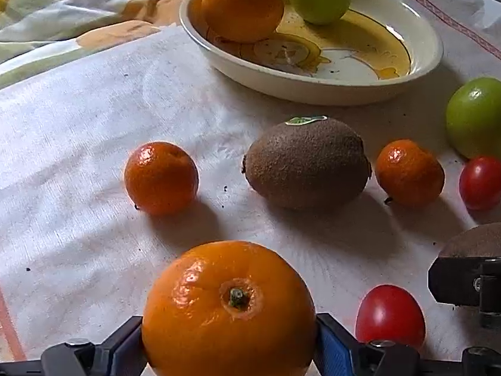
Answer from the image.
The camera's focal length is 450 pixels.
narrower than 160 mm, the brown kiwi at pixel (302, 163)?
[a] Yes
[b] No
a
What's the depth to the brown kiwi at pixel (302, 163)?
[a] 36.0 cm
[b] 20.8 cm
b
